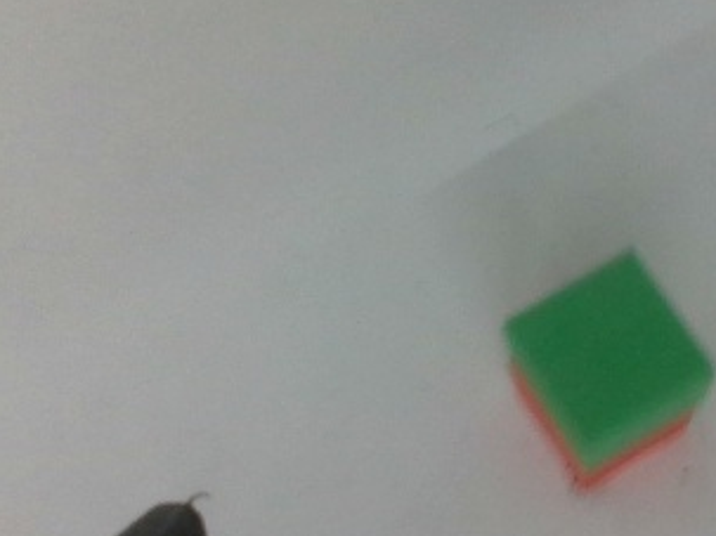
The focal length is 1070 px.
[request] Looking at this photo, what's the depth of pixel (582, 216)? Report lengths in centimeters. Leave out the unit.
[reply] 45.5
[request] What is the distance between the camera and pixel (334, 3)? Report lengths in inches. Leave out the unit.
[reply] 20.3
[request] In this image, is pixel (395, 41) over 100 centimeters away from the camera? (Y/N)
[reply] N
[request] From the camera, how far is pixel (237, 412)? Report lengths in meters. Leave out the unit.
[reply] 0.450
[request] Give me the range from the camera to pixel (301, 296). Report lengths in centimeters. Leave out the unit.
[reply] 46.3
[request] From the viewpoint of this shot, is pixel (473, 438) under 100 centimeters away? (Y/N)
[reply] Y
